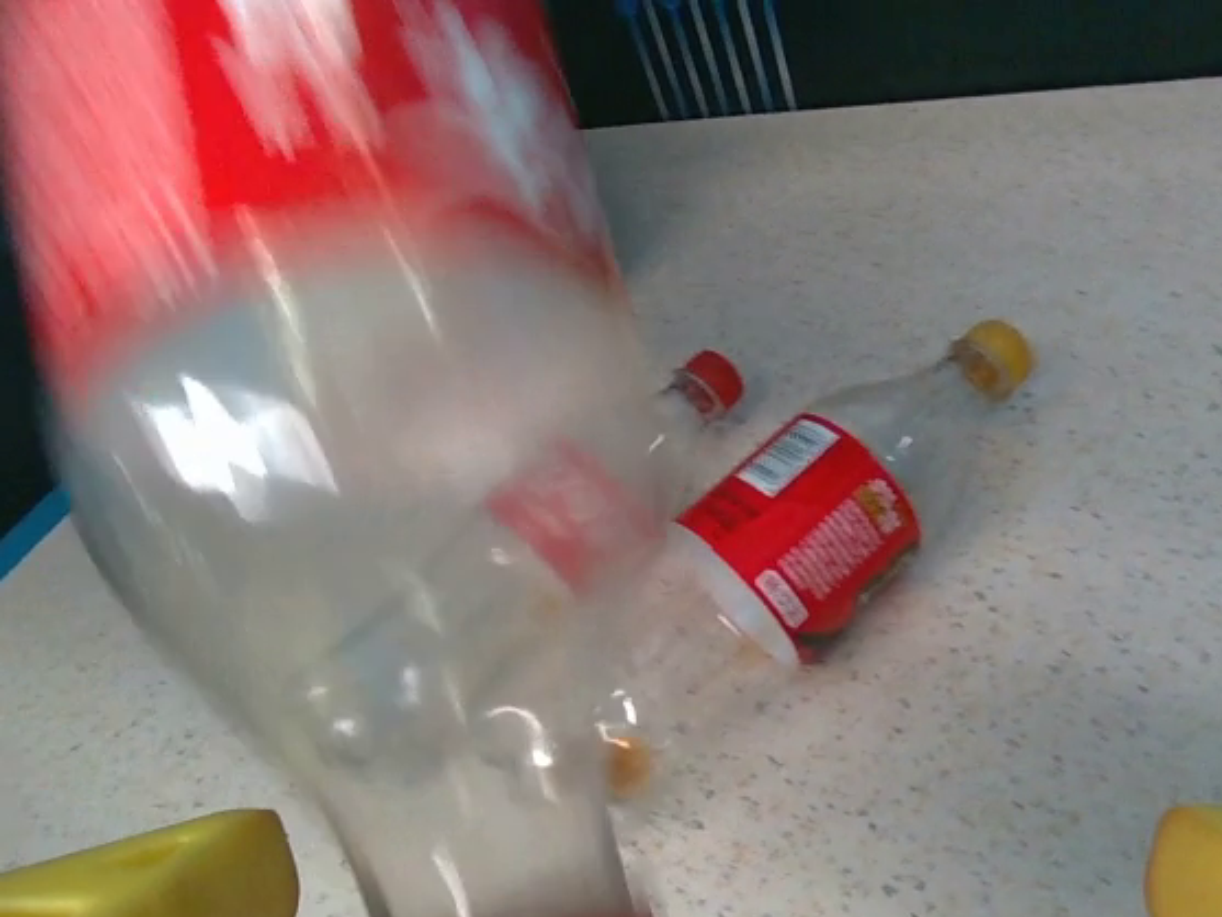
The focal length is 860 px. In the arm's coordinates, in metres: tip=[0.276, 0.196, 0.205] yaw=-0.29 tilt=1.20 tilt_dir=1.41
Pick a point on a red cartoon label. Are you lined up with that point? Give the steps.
Red cartoon label: at (812, 521)
Spot straight below the gripper: below the image
Gap right in the image ≈ -0.007 m
Gap up in the image ≈ 0.159 m
Image right, in the arm's axes = (cos(yaw), sin(yaw)) = (cos(-0.29), sin(-0.29)) = (0.958, -0.286)
Image up, in the arm's axes = (-sin(yaw), cos(yaw)) = (0.286, 0.958)
Move = gap right * image right + gap up * image up = -0.007 * (0.958, -0.286) + 0.159 * (0.286, 0.958) = (0.039, 0.154) m
New position = tip + move = (0.276, 0.196) + (0.039, 0.154) = (0.315, 0.350) m
Distance to move = sqrt(0.039^2 + 0.154^2) = 0.159 m
Lined up (within 0.02 m)? 0.159 >= 0.02, so no
